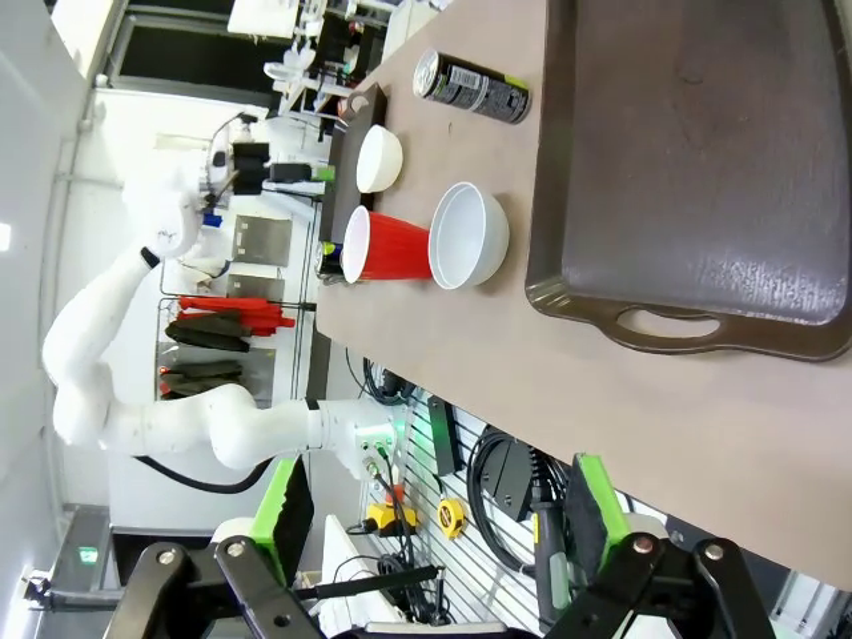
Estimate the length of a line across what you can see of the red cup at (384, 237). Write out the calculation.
True span ≈ 7.9 cm
Edge pixels: (383, 215), (386, 278)
Apparent span = √((386 − 383)² + (278 − 215)²) = 63 px
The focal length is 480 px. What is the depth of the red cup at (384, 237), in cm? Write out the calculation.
Depth = focal length × true span / apparent span = 480 × 7.9 / 63 = 60.2 cm
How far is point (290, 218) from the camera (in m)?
4.205
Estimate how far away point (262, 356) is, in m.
4.226
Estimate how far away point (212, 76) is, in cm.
370.5
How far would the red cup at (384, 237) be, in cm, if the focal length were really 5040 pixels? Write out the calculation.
Depth = focal length × true span / apparent span = 5040 × 7.9 / 63 = 632.0 cm
